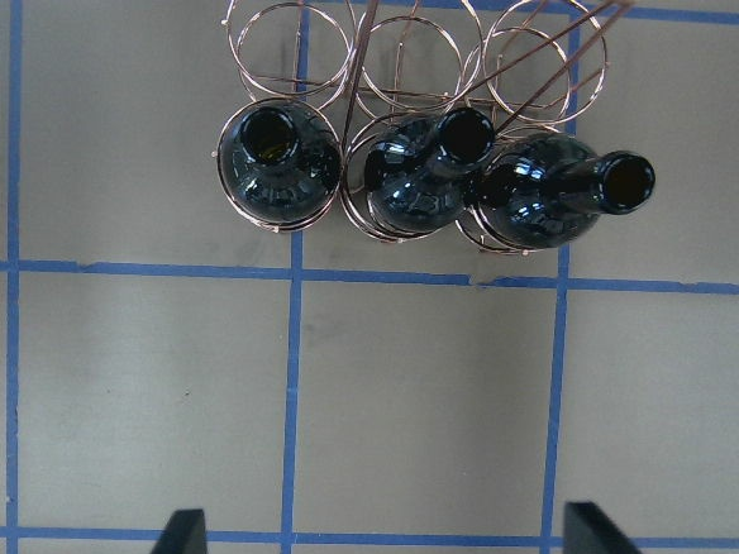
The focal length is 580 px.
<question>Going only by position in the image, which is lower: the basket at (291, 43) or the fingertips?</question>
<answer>the fingertips</answer>
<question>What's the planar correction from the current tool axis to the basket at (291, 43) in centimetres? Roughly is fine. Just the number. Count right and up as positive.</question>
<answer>(-5, +25)</answer>
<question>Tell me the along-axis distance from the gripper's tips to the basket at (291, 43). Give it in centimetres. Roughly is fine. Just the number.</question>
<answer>36</answer>
